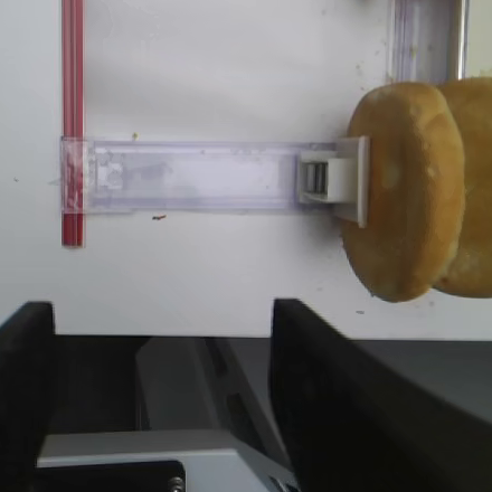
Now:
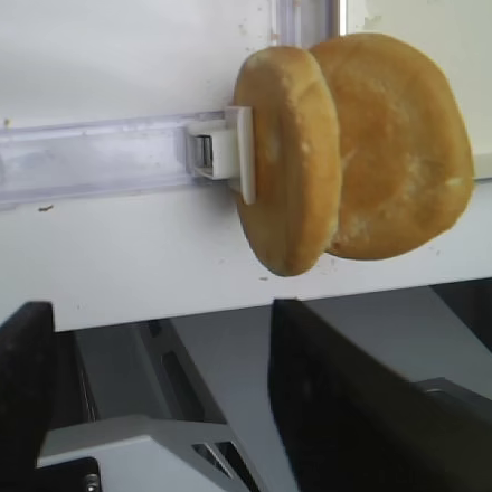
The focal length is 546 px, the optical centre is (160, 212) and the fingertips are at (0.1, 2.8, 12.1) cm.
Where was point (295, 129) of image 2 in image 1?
[421, 154]
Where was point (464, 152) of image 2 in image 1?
out of view
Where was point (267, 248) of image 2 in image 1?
[376, 273]
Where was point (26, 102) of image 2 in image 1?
[154, 119]
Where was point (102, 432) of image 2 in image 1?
[186, 439]
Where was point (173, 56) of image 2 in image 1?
[292, 89]
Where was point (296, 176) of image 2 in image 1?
[419, 199]
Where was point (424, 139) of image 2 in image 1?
out of view
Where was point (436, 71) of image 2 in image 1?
out of view
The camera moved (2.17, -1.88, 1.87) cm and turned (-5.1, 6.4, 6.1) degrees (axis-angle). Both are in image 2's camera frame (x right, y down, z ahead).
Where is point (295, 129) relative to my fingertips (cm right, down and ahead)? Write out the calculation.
In image 1: (421, 154)
Lens distortion: small
With the camera's turn undone = (421, 154) rotated by (5.1, -6.4, -6.1) degrees = (343, 84)
Disparity in x = 343 - 295 = 48 px
Pixels from centre = 343 - 160 = 183 px
Depth = (focal length * move right - pixels from centre * move ahead) / disparity = (546 * 2.17 - 183 * 1.87) / 48 = (1184.82 - 342.21) / 48 = 842.61 / 48 = 17.6 cm
Right of the camera = (x - centre x) * depth / focal length = (295 - 160) * 17.6 / 546 = 4.4 cm
Down from the camera = (y - centre y) * depth / focal length = (129 - 212) * 17.6 / 546 = -2.7 cm
From the fingertips = (right, down, depth) - fingertips = (4.4, -2.7, 17.6) - (0.1, 2.8, 12.1) = (4.3, -5.5, 5.5) cm
Would closing now pinch that exact spot? no
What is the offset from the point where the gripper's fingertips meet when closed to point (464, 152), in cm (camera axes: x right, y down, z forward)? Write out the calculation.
In image 1: out of view, so can't triangulate
Depth ~ 19.3 cm
Right of the camera = (x - centre x) * depth / focal length = (464 - 160) * 19.3 / 546 = 10.7 cm
Down from the camera = (y - centre y) * depth / focal length = (152 - 212) * 19.3 / 546 = -2.1 cm
From the fingertips = (right, down, depth) - fingertips = (10.7, -2.1, 19.3) - (0.1, 2.8, 12.1) = (10.6, -4.9, 7.2) cm
Would closing now pinch that exact spot? no
